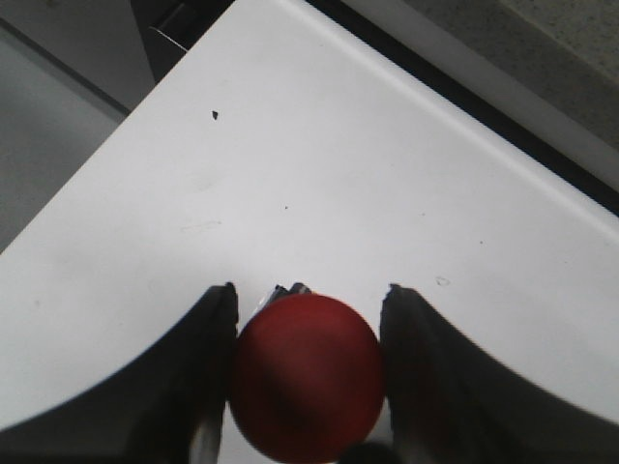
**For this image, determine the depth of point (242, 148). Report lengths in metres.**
Close to 0.314 metres.

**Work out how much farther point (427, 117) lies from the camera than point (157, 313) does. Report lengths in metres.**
Just about 0.056 metres.

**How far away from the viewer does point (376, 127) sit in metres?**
Depth: 0.331 metres.

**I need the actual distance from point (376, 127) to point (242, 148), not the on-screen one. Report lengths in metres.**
~0.095 metres

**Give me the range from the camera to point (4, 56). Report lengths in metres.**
Roughly 1.022 metres from the viewpoint.

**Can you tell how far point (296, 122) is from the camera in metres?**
Estimated at 0.323 metres.

